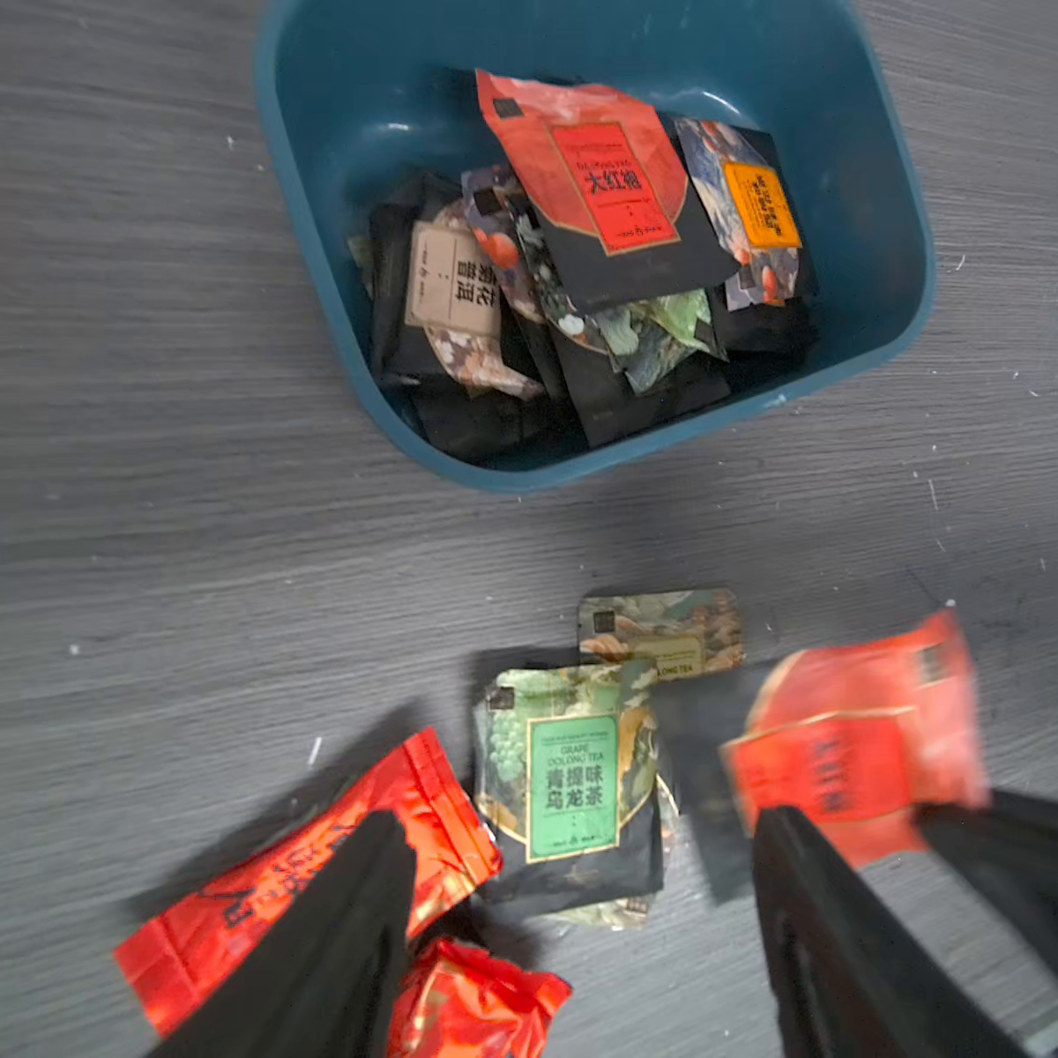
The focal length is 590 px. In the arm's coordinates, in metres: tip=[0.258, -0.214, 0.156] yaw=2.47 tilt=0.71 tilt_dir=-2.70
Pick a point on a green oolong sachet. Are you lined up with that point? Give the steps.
Green oolong sachet: at (572, 777)
Where the gripper would land if it went straight down: (435, 709)
Error right in the picture ~ 0.051 m
Error up in the picture ~ -0.026 m
Picture right, in the arm's axes = (cos(yaw), sin(yaw)) = (cos(2.47), sin(2.47)) = (-0.783, 0.622)
Picture up, in the arm's axes = (-sin(yaw), cos(yaw)) = (-0.622, -0.783)
Move = error right * picture right + error up * picture up = 0.051 * (-0.783, 0.622) + (-0.026) * (-0.622, -0.783) = (-0.024, 0.052) m
Goal = tip + move = (0.258, -0.214) + (-0.024, 0.052) = (0.234, -0.162) m
Length of the move = sqrt((-0.024)**2 + 0.052**2) = 0.057 m
Lined up (within 0.02 m)? 0.057 >= 0.02, so no
